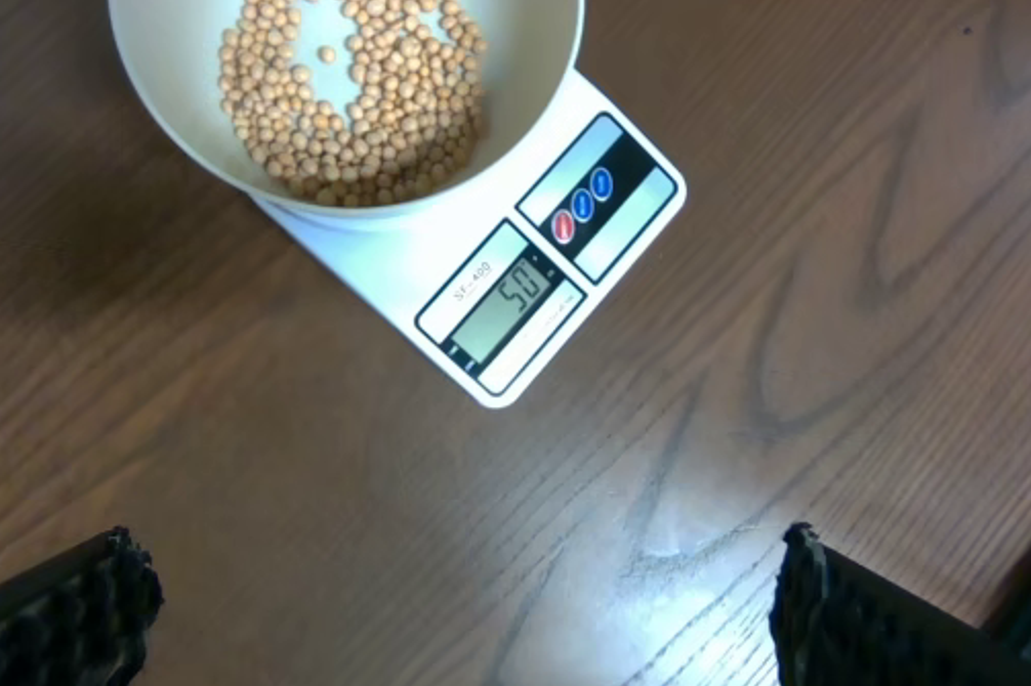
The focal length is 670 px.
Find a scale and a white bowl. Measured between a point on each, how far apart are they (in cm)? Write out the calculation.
Scale: at (490, 275), depth ≈ 31.4 cm
White bowl: at (171, 9), depth ≈ 25.1 cm
Gap across the image ≈ 15.6 cm
Depth gap = 31.4 - 25.1 = 6.3 cm
Distance = √(gap across the image² + depth gap²) = √(15.6² + 6.3²) = 16.8 cm
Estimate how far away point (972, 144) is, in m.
0.366
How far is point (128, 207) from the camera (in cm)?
32.1
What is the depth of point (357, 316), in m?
0.327
